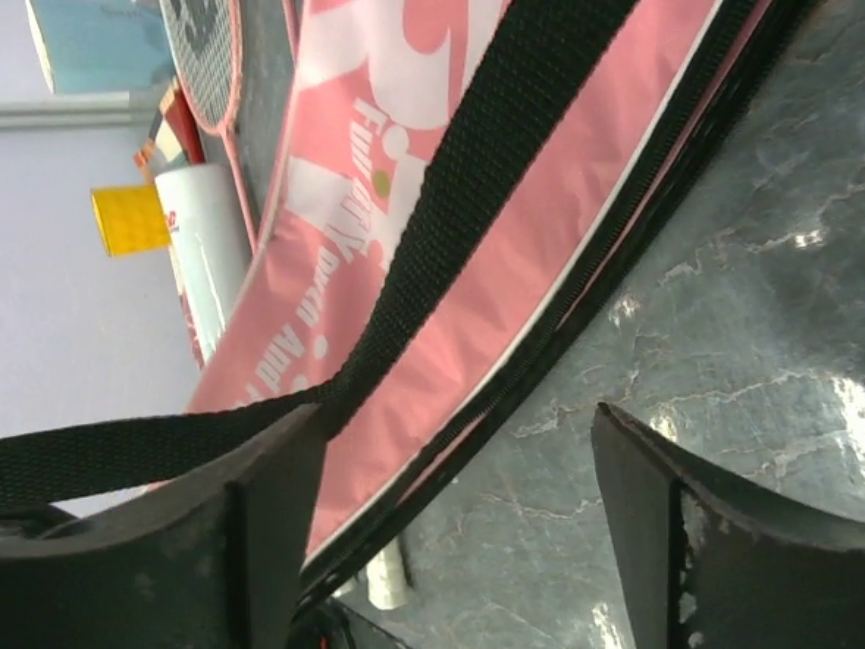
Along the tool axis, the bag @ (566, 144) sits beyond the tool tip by 9.3cm.
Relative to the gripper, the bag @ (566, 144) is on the right.
